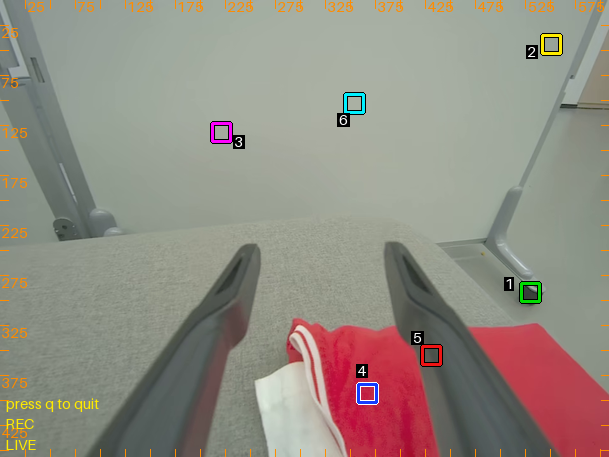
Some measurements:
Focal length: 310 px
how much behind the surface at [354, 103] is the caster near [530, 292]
~0.283 meters
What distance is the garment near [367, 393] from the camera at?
~0.175 meters
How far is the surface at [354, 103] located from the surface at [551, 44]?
~0.427 meters
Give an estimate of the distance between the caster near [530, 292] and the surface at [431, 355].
~1.030 meters
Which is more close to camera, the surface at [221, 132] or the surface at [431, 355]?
The surface at [431, 355]
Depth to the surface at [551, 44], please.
~0.603 meters
